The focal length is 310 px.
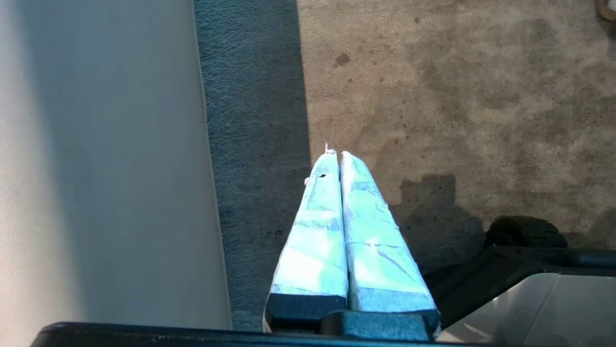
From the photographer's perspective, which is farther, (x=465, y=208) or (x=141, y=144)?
(x=465, y=208)

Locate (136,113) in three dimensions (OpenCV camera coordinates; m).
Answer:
(-0.138, -0.052, 0.252)

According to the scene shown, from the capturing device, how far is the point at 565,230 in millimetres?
574

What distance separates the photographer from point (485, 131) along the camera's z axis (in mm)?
556

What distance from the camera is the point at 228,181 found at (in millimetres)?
585

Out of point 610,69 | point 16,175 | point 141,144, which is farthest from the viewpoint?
point 610,69

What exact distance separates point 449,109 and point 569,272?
302mm

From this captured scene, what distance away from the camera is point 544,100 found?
544 mm

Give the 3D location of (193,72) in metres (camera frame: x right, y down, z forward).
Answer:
(-0.135, -0.127, 0.373)

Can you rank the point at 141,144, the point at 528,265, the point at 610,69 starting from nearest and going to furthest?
the point at 141,144 → the point at 528,265 → the point at 610,69

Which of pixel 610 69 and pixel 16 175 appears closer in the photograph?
pixel 16 175

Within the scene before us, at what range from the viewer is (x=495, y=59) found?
53.8cm

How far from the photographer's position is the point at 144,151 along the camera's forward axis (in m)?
0.260

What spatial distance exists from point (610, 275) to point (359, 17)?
0.510 m

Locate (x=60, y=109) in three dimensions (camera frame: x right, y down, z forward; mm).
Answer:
(-130, -36, 165)

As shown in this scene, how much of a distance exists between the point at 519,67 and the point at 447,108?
0.140 metres

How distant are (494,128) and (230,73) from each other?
483 millimetres

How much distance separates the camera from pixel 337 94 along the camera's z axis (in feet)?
1.828

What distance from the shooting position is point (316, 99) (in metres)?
0.559

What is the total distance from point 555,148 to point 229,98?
595mm

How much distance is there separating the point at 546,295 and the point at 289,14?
0.565 metres

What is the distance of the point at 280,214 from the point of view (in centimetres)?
59.0

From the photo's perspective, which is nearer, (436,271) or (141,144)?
(141,144)
